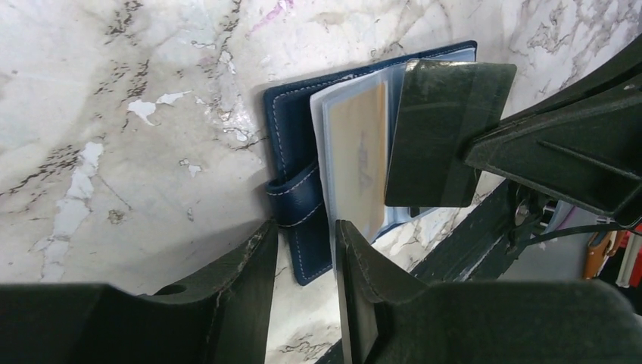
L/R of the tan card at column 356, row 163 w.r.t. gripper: right
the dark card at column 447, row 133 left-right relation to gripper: right
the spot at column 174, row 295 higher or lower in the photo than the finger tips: lower
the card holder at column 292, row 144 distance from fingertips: 0.038m
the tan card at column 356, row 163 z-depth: 0.158m
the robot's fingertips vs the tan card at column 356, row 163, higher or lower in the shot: lower
